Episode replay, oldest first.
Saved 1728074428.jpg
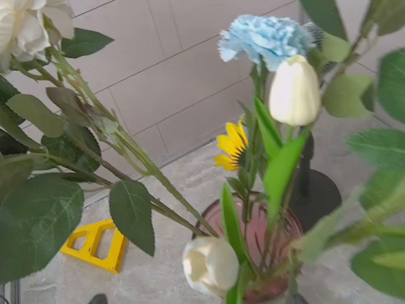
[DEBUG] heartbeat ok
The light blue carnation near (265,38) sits 22.0 cm from the camera.
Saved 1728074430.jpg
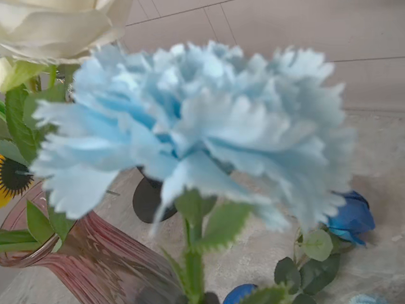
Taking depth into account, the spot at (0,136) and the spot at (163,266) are 24.6 cm apart.
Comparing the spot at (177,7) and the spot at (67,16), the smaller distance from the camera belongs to the spot at (67,16).
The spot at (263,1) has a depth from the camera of 46.3 cm.
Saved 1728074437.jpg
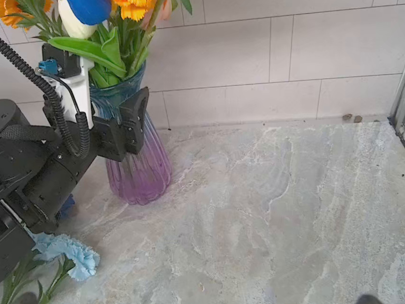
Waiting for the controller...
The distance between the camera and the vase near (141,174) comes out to 50.9 cm.
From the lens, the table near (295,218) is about 48.5 cm away.
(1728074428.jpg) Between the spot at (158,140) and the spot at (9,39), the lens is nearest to the spot at (9,39).
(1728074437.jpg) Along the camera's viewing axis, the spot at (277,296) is 41.6 cm out.
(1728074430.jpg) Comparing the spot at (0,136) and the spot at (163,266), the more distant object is the spot at (163,266).
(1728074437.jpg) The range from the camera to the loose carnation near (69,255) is 44.2 cm.
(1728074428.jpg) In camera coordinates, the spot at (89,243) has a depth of 57.4 cm.
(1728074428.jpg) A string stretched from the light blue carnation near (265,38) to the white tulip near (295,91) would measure 4.2 cm.
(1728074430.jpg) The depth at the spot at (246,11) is 49.3 cm.
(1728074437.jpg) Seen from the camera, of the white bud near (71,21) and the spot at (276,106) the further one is the spot at (276,106).
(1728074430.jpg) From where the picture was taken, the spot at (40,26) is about 14.8 cm away.
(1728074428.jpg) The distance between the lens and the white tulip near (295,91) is 20.9 cm.
